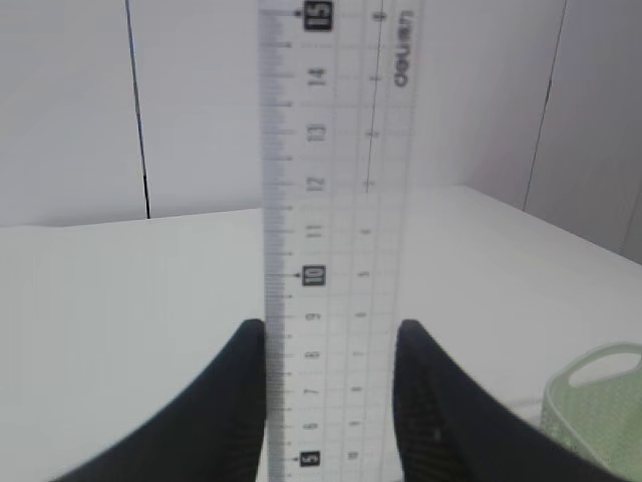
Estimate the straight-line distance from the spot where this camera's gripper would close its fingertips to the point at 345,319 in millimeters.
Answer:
11

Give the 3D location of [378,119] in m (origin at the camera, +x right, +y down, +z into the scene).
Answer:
(0.012, -0.021, 0.100)

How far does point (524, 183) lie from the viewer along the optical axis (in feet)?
3.502

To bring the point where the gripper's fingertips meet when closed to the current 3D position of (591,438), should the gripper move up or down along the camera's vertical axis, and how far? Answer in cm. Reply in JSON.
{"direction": "down", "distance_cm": 11.9}

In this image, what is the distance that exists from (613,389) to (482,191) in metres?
0.720

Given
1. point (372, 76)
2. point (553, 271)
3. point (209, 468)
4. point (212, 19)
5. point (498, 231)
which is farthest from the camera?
point (498, 231)

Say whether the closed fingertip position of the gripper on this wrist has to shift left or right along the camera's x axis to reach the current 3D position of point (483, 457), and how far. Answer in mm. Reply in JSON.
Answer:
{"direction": "right", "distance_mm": 19}

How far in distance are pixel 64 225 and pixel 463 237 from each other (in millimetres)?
614

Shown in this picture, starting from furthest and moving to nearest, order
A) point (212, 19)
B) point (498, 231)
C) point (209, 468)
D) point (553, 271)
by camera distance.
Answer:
1. point (498, 231)
2. point (212, 19)
3. point (553, 271)
4. point (209, 468)

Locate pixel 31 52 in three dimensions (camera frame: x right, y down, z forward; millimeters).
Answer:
(-388, -230, 667)

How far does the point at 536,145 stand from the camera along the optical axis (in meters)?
1.038

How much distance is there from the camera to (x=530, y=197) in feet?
3.577

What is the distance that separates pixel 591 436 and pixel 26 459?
39.8 cm

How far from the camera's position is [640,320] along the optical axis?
55.7cm

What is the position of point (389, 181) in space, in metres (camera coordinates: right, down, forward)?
(0.015, -0.009, 0.105)

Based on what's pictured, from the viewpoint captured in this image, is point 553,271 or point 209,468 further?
point 553,271

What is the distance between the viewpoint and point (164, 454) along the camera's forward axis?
0.067 metres

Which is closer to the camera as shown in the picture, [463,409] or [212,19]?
[463,409]

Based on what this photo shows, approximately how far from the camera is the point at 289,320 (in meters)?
0.113

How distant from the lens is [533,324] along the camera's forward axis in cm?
53.8

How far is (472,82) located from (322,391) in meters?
0.906

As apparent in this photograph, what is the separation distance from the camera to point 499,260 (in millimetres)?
686

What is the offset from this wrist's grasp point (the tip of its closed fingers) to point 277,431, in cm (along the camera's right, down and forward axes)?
(-1.3, 1.9, 0.3)

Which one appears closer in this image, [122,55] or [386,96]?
[386,96]

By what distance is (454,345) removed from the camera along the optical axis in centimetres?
49.6

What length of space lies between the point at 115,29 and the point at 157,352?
465 millimetres

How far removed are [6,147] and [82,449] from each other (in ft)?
1.693
